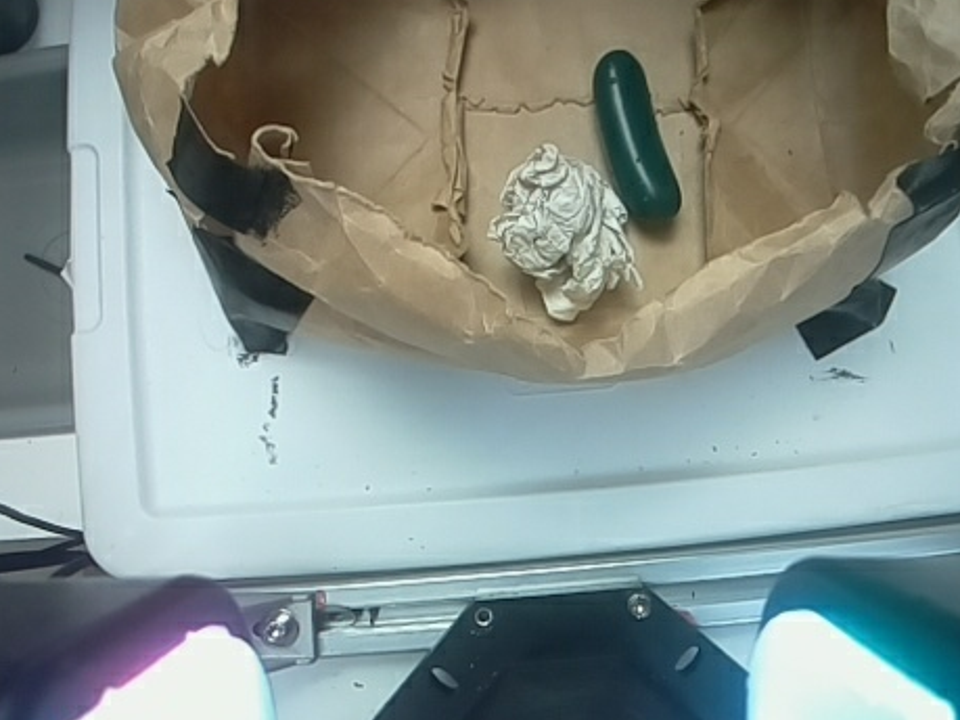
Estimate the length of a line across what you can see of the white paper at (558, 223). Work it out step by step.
True size ≈ 5.6 cm
Endpoints: (517, 168), (609, 290)
Size in pixels = √((609 − 517)² + (290 − 168)²) = 153 px
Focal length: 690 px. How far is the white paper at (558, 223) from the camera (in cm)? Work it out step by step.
Distance = focal length × true size ÷ size in pixels = 690 × 5.6 ÷ 153 = 25.3 cm
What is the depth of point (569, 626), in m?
0.254
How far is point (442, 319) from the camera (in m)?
0.160
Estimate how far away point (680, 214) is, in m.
0.284
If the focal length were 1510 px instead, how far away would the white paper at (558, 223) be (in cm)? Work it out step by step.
Distance = focal length × true size ÷ size in pixels = 1510 × 5.6 ÷ 153 = 55.3 cm
